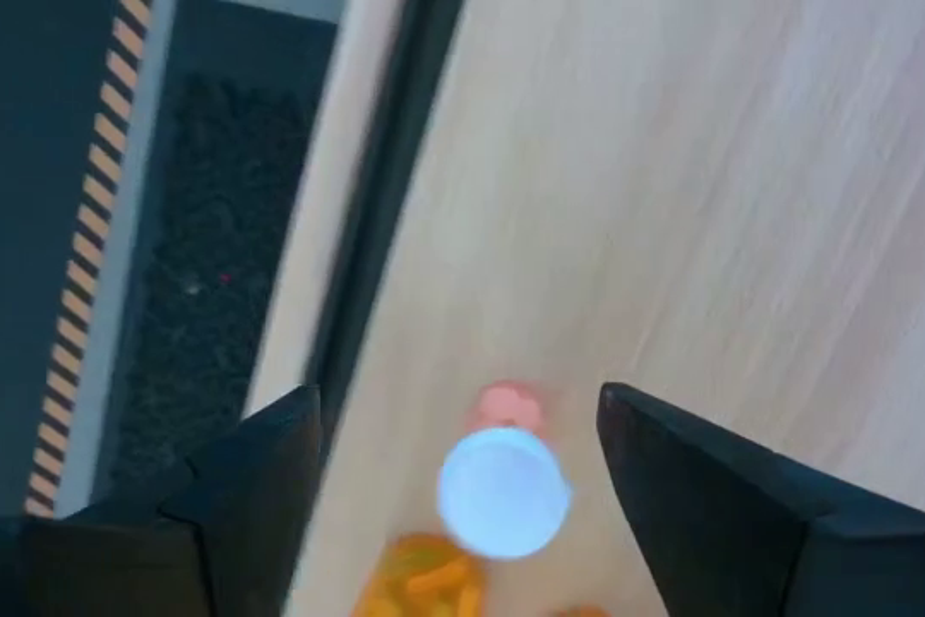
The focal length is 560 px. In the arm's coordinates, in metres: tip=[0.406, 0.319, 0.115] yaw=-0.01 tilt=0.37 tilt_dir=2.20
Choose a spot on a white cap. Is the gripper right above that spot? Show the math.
White cap: at (502, 489)
Going straight down, the gripper lands at: (487, 365)
Error right in the image ~ 0.008 m
Error up in the image ~ -0.016 m
Image right, in the arm's axes = (cos(yaw), sin(yaw)) = (cos(-0.01), sin(-0.01)) = (1.000, -0.010)
Image up, in the arm's axes = (-sin(yaw), cos(yaw)) = (0.010, 1.000)
Move = error right * image right + error up * image up = 0.008 * (1.000, -0.010) + (-0.016) * (0.010, 1.000) = (0.008, -0.016) m
New position = tip + move = (0.406, 0.319) + (0.008, -0.016) = (0.414, 0.303) m
Distance to move = sqrt(0.008**2 + (-0.016)**2) = 0.018 m
Lined up (within 0.02 m)? 0.018 < 0.02, so yes
